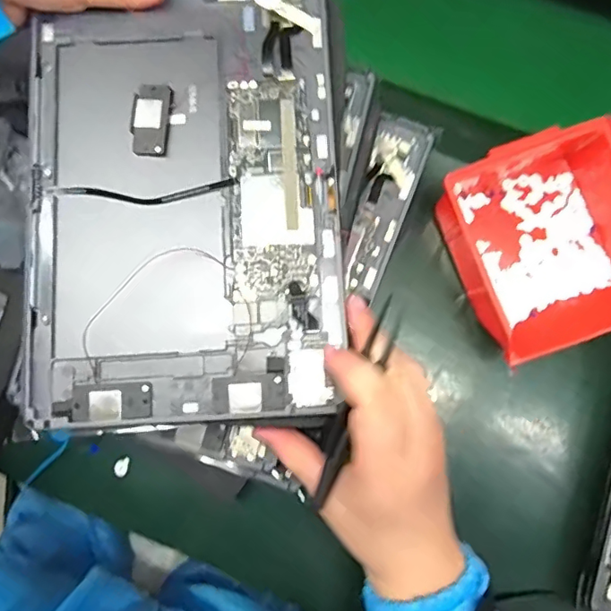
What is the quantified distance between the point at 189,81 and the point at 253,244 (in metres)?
0.103

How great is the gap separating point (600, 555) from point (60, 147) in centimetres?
41.8

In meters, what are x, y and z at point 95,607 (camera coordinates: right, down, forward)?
(-0.100, 0.145, 0.258)

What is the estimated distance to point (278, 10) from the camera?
0.299m

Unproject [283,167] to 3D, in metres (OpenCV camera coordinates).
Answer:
(-0.012, -0.077, 0.289)

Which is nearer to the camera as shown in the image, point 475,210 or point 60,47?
point 60,47

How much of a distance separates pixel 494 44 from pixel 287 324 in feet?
1.047

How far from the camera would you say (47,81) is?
0.971 ft

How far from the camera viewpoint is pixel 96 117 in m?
0.294

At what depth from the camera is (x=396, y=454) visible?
237 millimetres

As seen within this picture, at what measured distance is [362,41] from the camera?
1.408 feet

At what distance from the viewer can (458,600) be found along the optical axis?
0.887 ft

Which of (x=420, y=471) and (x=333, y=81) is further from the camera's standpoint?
(x=333, y=81)

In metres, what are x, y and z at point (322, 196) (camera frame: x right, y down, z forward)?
(0.009, -0.060, 0.285)

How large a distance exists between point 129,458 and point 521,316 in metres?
0.307

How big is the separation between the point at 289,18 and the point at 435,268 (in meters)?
0.199

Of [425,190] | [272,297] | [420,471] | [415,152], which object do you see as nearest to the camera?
[420,471]

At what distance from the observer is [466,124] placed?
414mm

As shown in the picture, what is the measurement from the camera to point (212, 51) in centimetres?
29.9

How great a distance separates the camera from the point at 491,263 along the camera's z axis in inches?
15.36

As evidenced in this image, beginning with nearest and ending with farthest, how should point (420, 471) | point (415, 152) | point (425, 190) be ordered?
point (420, 471) → point (415, 152) → point (425, 190)

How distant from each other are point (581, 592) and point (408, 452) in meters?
0.207
